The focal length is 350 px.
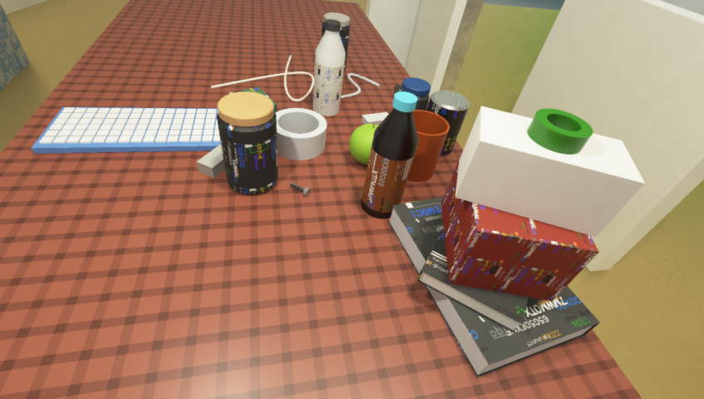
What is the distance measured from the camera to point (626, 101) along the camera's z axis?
135.5 cm

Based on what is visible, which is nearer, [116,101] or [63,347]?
[63,347]

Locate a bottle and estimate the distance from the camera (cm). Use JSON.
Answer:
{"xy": [329, 71], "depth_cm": 70.1}

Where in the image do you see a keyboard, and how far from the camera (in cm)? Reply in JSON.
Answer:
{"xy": [129, 130], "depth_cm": 61.7}

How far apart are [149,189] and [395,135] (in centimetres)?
38.8

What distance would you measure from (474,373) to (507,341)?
0.053 metres

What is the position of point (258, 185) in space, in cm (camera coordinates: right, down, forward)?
(-14.6, -2.1, 54.8)

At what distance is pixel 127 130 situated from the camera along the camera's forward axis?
618 millimetres

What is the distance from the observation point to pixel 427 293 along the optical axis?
467mm

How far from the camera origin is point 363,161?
63.0cm

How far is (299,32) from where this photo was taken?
1.128 meters

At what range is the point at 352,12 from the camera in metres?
1.368

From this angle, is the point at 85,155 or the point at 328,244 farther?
the point at 85,155

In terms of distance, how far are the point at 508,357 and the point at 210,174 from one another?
498 mm

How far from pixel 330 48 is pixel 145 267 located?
49.6 centimetres

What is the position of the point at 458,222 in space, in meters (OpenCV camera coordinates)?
(0.127, 0.027, 0.415)

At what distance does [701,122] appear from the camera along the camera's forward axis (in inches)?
44.34

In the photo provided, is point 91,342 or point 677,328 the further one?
point 677,328

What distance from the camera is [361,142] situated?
0.610m
